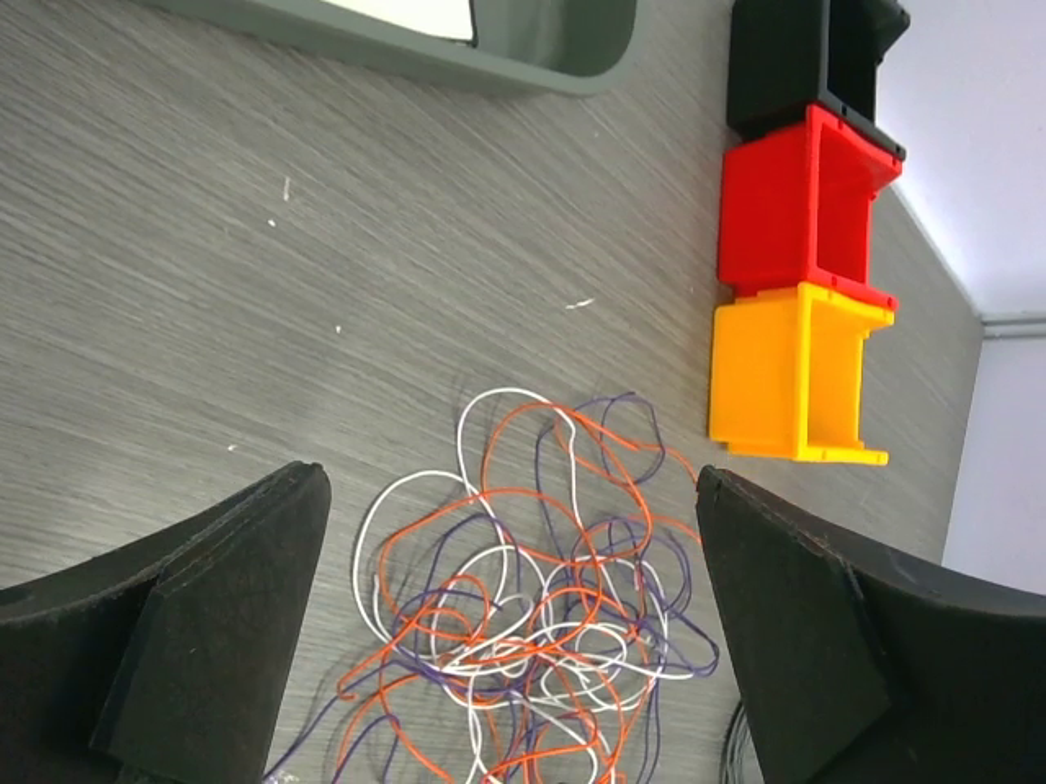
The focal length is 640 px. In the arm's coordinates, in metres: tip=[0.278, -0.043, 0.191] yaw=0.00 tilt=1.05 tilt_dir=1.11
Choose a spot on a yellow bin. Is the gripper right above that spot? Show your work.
Yellow bin: pixel (786, 343)
Going straight down, the gripper lands at: (269, 439)
Error right in the image: about 0.320 m
Error up in the image: about 0.057 m
Image right, in the arm's axes = (cos(yaw), sin(yaw)) = (cos(0.00), sin(0.00)) = (1.000, 0.000)
Image up, in the arm's axes = (-sin(yaw), cos(yaw)) = (0.000, 1.000)
Move = error right * image right + error up * image up = 0.320 * (1.000, 0.000) + 0.057 * (0.000, 1.000) = (0.320, 0.057) m
Goal = tip + move = (0.278, -0.043) + (0.320, 0.057) = (0.598, 0.014) m
Distance to move = sqrt(0.320^2 + 0.057^2) = 0.325 m
Lined up (within 0.02 m)? 0.325 >= 0.02, so no
